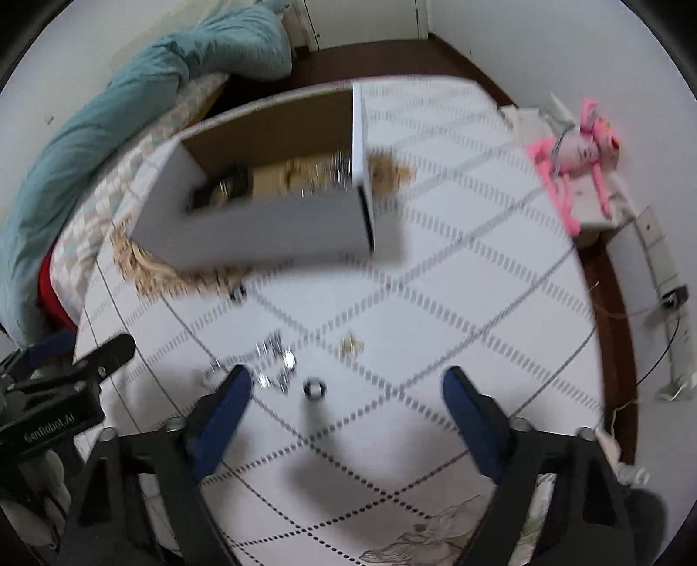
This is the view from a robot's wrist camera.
Prompt: Find the real distance, not the image one, between the point at (203, 326) and the point at (305, 289).
Response: about 3.5 in

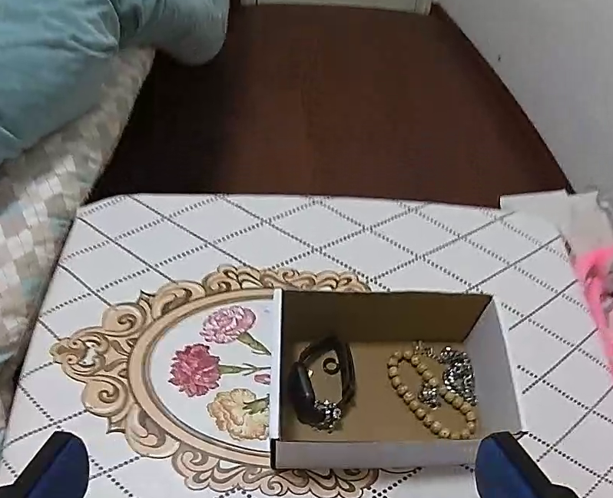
Prompt: Find the real distance, not the image one, between the point at (543, 164) and the point at (218, 311).
Response: about 49.2 in

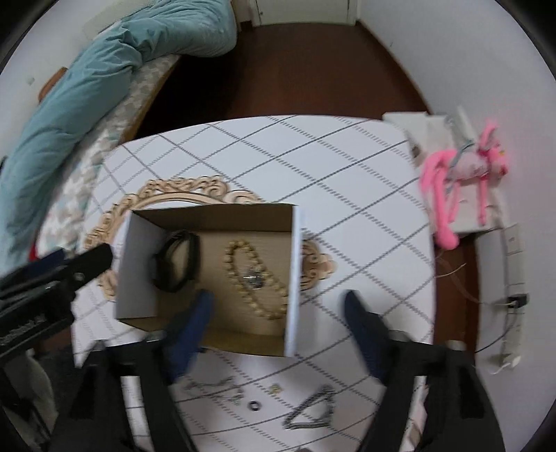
Prompt: Find the real distance, not the image one, between the point at (185, 212) and the point at (372, 324).
Response: about 7.1 in

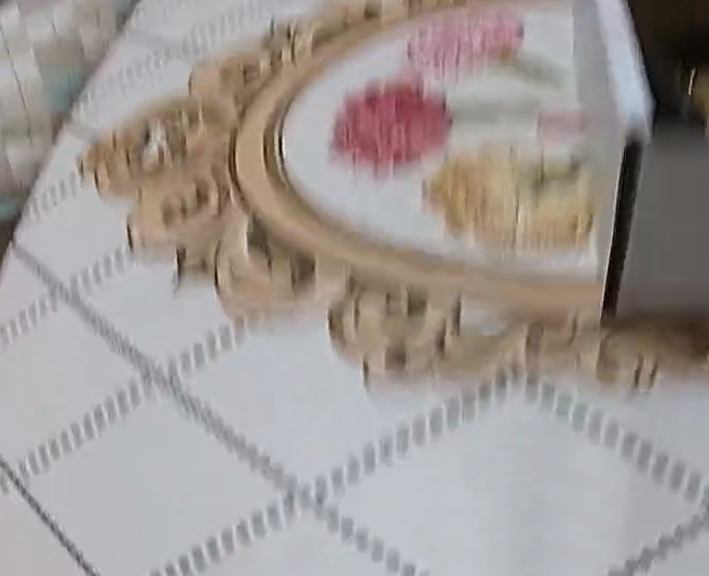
Prompt: Find the real distance, not the image one, between the point at (233, 538) and the point at (65, 100).
Response: about 10.6 in

